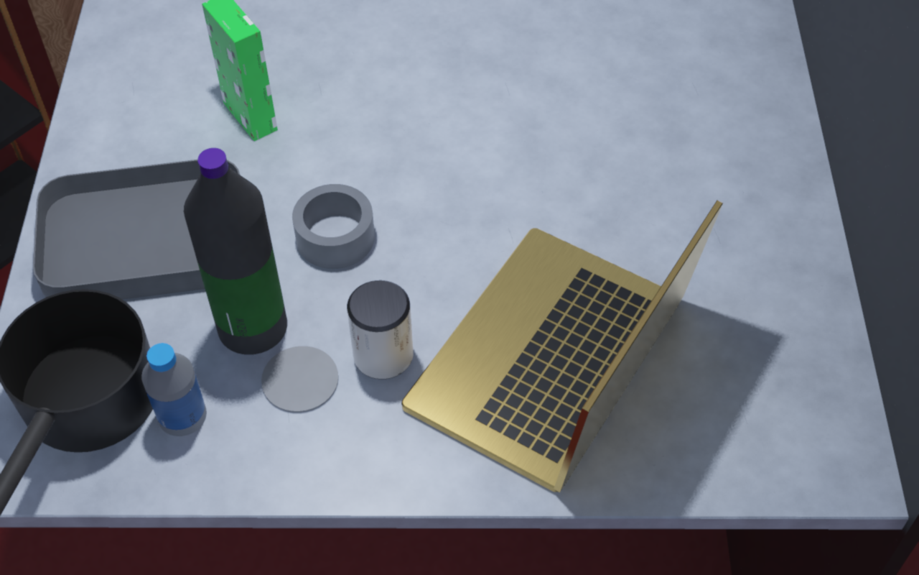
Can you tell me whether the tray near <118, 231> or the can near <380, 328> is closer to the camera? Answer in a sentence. Checking the tray near <118, 231> against the can near <380, 328>, the one with less depth is the can.
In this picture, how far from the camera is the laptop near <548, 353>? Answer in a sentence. The camera is separated from the laptop near <548, 353> by 1.54 m.
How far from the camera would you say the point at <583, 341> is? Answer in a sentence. Seen from the camera, the point at <583, 341> lies at a depth of 1.55 m.
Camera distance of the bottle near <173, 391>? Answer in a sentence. Along the camera's viewing axis, the bottle near <173, 391> is 1.42 m out.
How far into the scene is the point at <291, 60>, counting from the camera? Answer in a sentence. From the look of it, the point at <291, 60> is 1.86 m from the camera.
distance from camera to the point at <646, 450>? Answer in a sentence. From the look of it, the point at <646, 450> is 1.48 m from the camera.
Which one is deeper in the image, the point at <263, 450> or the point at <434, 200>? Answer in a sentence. Between the point at <434, 200> and the point at <263, 450>, the one lying at greater depth is the point at <434, 200>.
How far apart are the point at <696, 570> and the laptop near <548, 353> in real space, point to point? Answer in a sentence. As the crow flies, the point at <696, 570> to the laptop near <548, 353> is 1.02 m.
